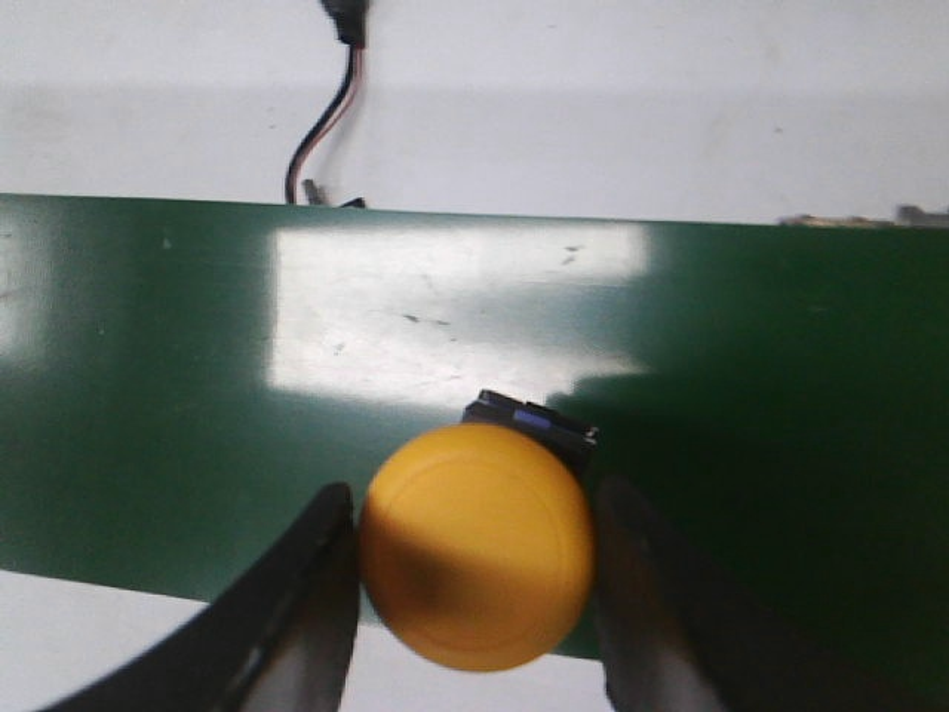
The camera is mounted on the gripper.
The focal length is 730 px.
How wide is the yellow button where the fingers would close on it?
3.4 cm
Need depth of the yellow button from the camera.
10.4 cm
